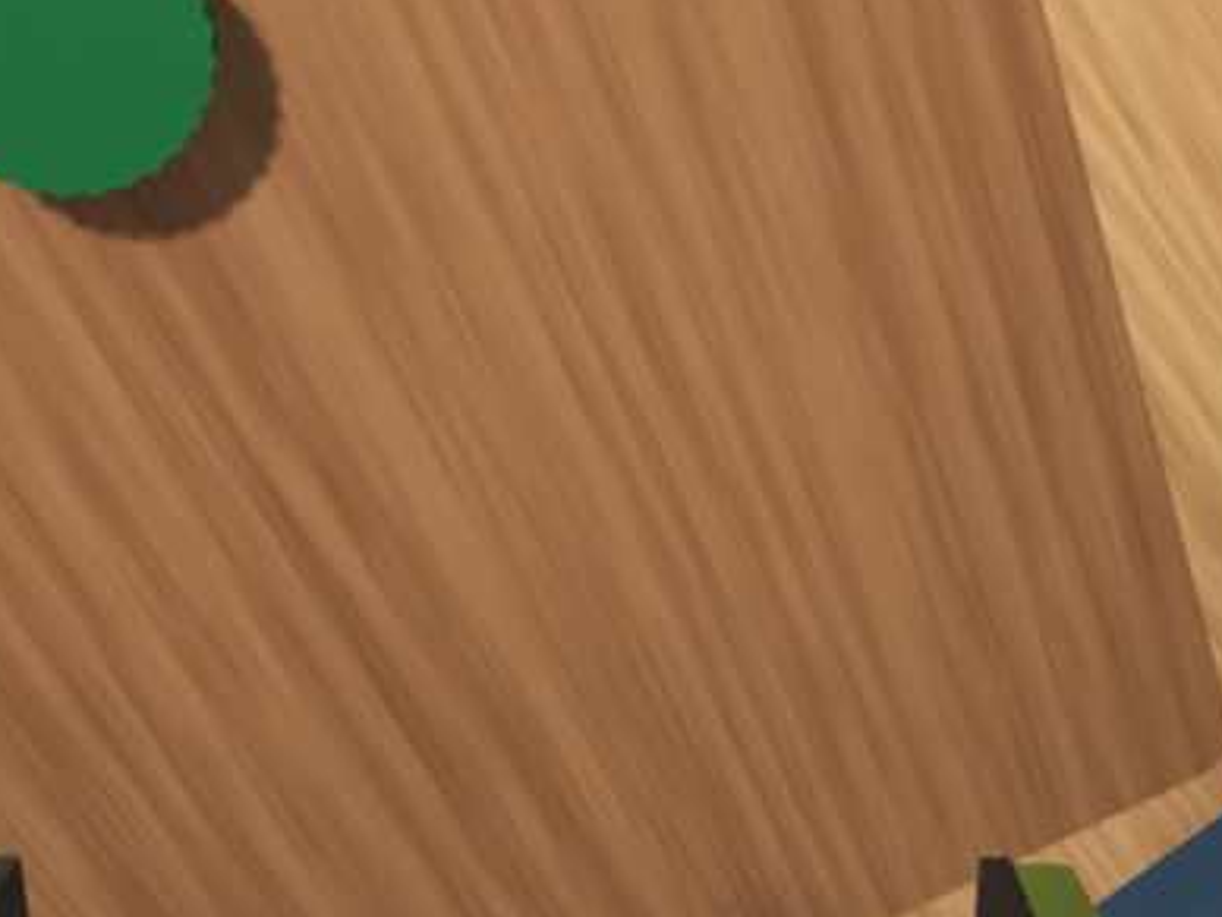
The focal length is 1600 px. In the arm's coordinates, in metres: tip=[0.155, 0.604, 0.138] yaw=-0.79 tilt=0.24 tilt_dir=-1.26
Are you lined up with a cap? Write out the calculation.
Cap: pixel (58, 39)
Where the gripper would land: (355, 195)
Gap right in the picture ~ -0.043 m
Gap up in the picture ~ 0.032 m
Picture right, in the arm's axes = (cos(yaw), sin(yaw)) = (cos(-0.79), sin(-0.79)) = (0.704, -0.710)
Picture up, in the arm's axes = (-sin(yaw), cos(yaw)) = (0.710, 0.704)
Move = gap right * picture right + gap up * picture up = -0.043 * (0.704, -0.710) + 0.032 * (0.710, 0.704) = (-0.008, 0.053) m
New position = tip + move = (0.155, 0.604) + (-0.008, 0.053) = (0.147, 0.657) m
Length of the move = sqrt((-0.008)**2 + 0.053**2) = 0.054 m
Lined up (within 0.02 m)? 0.054 >= 0.02, so no
